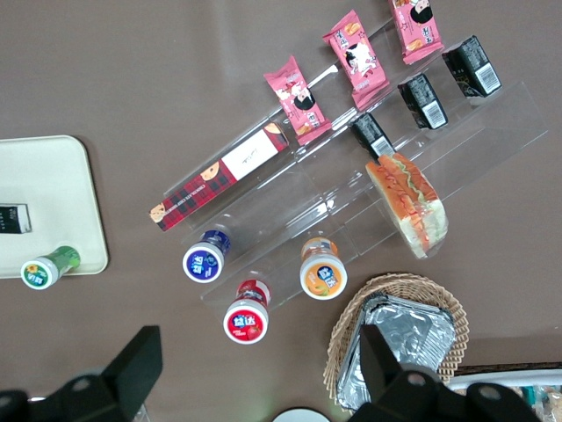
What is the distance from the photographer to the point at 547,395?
0.632 meters

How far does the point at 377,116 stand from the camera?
0.568 meters

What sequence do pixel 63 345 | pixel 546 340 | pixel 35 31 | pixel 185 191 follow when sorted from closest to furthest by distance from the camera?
pixel 185 191 < pixel 35 31 < pixel 546 340 < pixel 63 345

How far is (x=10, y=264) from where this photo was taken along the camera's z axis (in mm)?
668

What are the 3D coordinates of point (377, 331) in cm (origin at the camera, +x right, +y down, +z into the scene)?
(3.4, 4.5, 12.5)

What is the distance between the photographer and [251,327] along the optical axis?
42.2 cm

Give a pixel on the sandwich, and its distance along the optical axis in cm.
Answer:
[408,202], 36.3 cm

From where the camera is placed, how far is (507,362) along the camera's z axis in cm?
67.4

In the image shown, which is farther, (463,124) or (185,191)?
(463,124)

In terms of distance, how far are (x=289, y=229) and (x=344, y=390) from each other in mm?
311

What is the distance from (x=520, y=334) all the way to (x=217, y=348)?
23.80 inches

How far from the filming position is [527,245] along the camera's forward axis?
614 millimetres

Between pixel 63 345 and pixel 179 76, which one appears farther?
pixel 63 345

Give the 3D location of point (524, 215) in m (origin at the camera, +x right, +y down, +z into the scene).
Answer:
(0.430, 0.008, 0.601)

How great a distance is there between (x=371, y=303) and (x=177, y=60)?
0.524m

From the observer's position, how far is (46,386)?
0.742m

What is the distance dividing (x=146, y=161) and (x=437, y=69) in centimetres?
52.1

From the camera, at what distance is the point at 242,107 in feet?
1.898

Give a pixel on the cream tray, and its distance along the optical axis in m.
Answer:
(45, 177), 0.621 m
